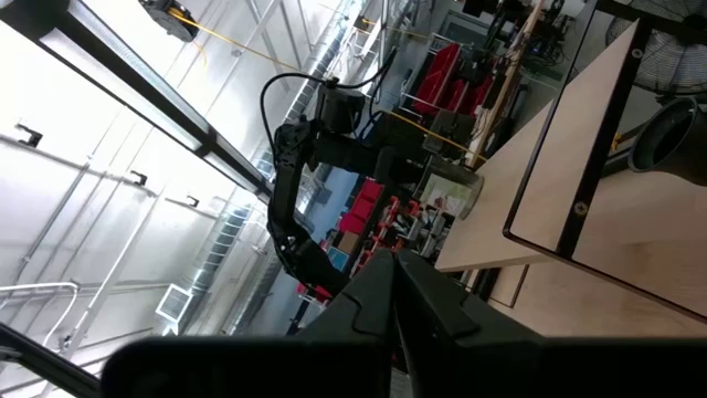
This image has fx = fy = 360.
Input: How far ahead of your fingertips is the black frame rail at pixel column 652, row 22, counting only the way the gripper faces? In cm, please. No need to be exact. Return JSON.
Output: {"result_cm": 20}
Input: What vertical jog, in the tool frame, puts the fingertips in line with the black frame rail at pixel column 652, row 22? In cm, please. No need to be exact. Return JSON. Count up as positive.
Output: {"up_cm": 9}
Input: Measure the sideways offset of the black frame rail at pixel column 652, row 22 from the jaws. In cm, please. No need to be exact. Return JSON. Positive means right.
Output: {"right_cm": 21}
